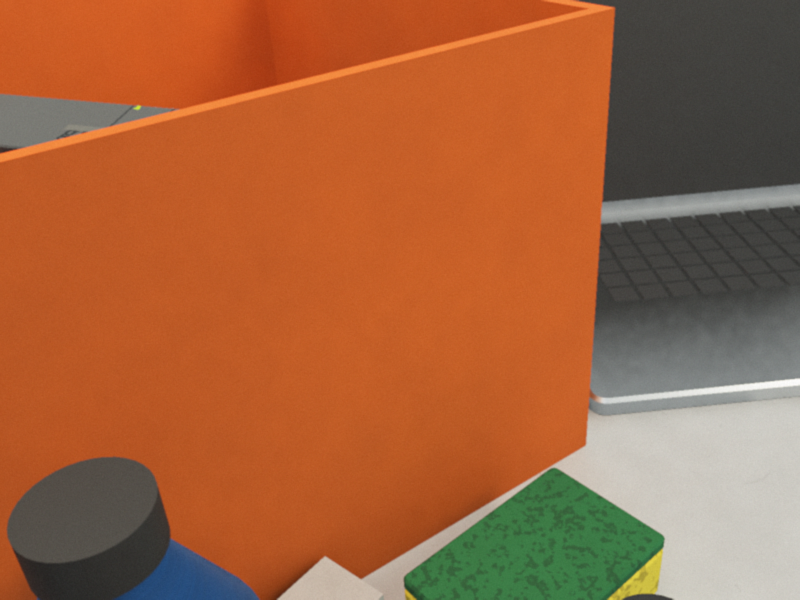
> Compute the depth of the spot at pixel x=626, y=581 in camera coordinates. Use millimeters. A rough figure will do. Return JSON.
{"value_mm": 317}
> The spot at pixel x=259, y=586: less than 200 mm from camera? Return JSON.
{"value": false}
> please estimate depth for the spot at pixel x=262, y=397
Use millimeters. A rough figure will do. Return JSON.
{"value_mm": 288}
